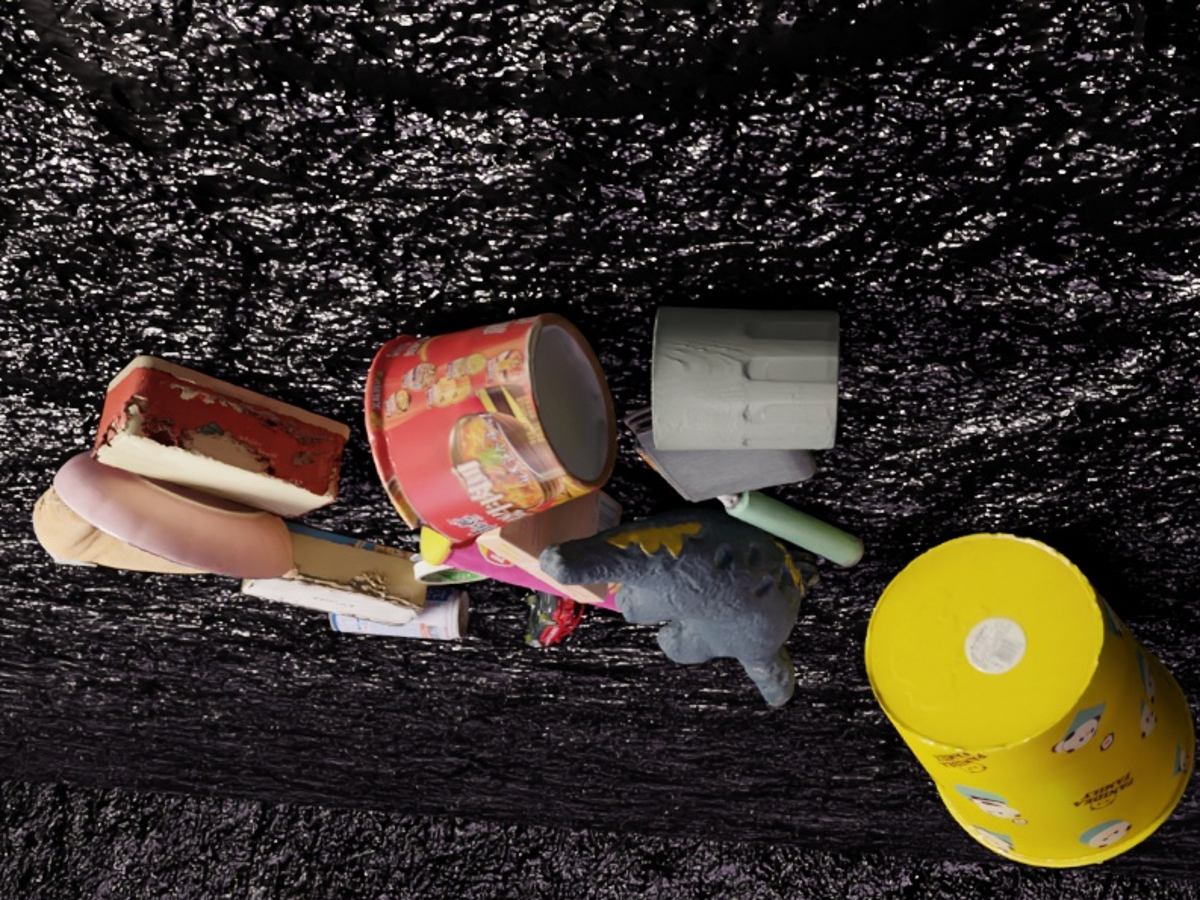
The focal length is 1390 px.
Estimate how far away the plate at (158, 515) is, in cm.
108.6
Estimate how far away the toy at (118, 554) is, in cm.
121.5
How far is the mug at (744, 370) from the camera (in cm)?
82.0
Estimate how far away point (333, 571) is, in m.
1.290
